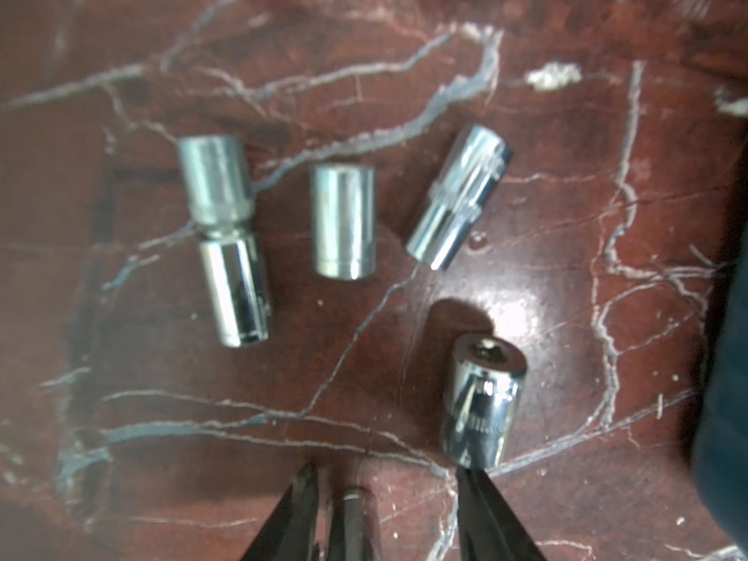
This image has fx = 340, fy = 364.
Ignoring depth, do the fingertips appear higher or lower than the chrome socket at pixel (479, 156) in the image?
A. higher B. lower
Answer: B.
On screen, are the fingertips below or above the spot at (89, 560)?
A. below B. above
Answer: B.
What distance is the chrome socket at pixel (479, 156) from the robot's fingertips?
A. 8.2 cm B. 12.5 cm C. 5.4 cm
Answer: A.
